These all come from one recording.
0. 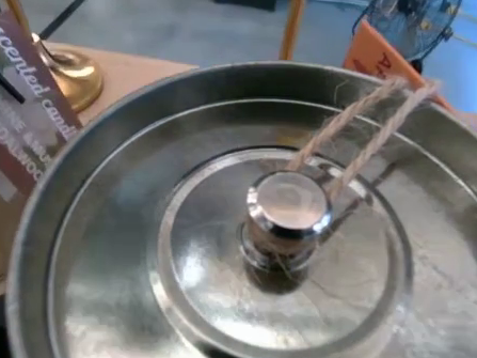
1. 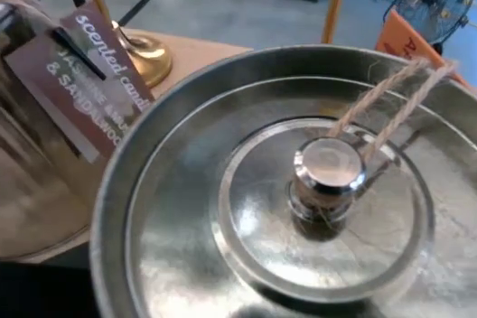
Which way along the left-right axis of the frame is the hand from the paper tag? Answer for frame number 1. right
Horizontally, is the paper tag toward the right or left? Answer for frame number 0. left
